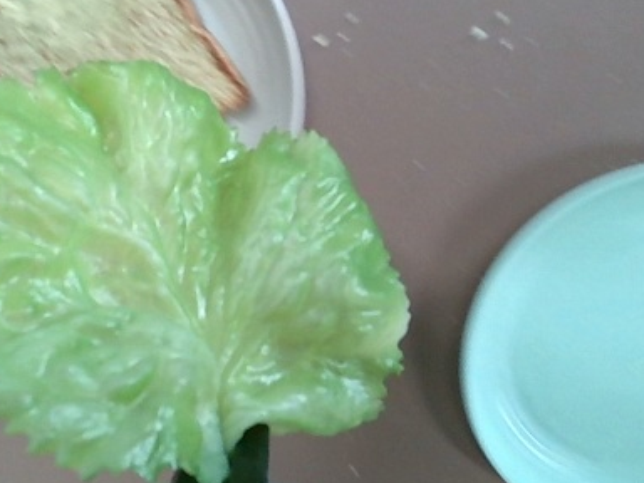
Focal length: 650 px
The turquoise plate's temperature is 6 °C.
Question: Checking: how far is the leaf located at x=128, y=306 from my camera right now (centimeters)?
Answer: around 13.6 cm

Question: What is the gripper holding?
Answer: A green lettuce leaf.

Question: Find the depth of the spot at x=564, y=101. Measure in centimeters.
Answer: around 32.3 cm

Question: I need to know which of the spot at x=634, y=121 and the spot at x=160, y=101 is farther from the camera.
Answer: the spot at x=634, y=121

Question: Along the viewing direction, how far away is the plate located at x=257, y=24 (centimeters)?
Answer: around 29.9 cm

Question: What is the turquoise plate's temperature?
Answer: The turquoise plate's temperature is 6 °C.

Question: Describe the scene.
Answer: A dark gripper holds a green lettuce leaf above a brownish surface with some pale marks on it. A whitish plate with what looks like a slice of bread is at the top left, partly hidden by the leaf. An empty turquoise plate is partly visible on the right.

